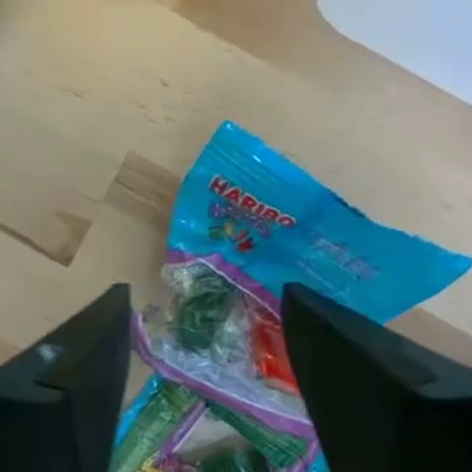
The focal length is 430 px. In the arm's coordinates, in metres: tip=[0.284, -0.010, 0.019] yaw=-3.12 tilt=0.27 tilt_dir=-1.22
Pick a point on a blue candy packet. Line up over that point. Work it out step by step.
Blue candy packet: pixel (268, 231)
Spot straight below the gripper: (217, 296)
Error right in the image: about 0.012 m
Error up in the image: about 0.019 m
Image right, in the arm's axes = (cos(yaw), sin(yaw)) = (cos(-3.12), sin(-3.12)) = (-1.000, -0.022)
Image up, in the arm's axes = (-sin(yaw), cos(yaw)) = (0.022, -1.000)
Move = error right * image right + error up * image up = 0.012 * (-1.000, -0.022) + 0.019 * (0.022, -1.000) = (-0.012, -0.019) m
Goal = tip + move = (0.284, -0.010) + (-0.012, -0.019) = (0.272, -0.029) m
Distance to move = sqrt((-0.012)^2 + (-0.019)^2) = 0.022 m
Lined up already (within 0.02 m)? 0.022 >= 0.02, so no
